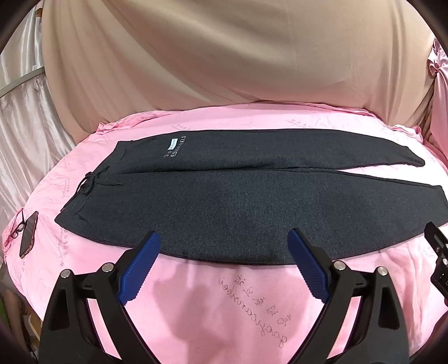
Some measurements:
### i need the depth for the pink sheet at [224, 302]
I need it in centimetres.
14.6

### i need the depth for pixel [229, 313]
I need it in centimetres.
13.6

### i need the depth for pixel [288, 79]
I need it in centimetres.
39.0

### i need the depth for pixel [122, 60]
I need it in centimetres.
37.3

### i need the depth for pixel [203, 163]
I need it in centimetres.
30.7

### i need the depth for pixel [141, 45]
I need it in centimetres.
33.8

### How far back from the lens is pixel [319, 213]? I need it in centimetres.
21.6

